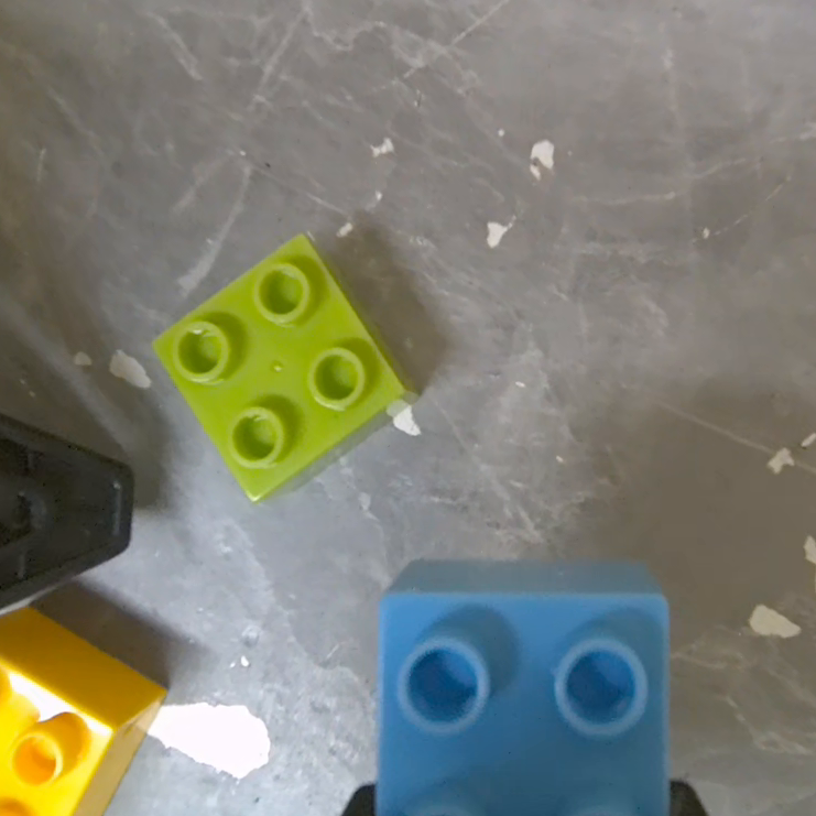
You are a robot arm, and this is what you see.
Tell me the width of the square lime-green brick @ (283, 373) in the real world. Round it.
3 cm
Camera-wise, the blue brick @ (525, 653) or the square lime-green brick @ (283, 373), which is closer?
The blue brick
